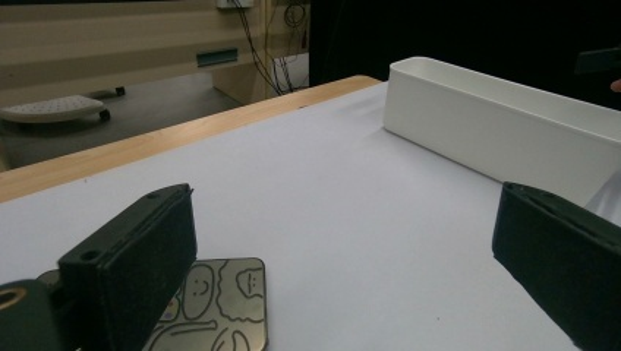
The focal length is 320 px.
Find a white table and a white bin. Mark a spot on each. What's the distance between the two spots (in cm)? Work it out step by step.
White table: pixel (330, 204), depth ≈ 33.7 cm
White bin: pixel (506, 125), depth ≈ 35.1 cm
Difference in the image plane ≈ 21.5 cm
Depth difference = 35.1 - 33.7 = 1.4 cm
Total distance = sqrt(difference in the image plane^2 + depth difference^2) = sqrt(21.5^2 + 1.4^2) = 21.5 cm
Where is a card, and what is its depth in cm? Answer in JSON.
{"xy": [220, 307], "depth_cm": 22.1}
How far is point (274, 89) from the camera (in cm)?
175.8
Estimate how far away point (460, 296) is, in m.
0.26
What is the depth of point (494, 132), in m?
0.36
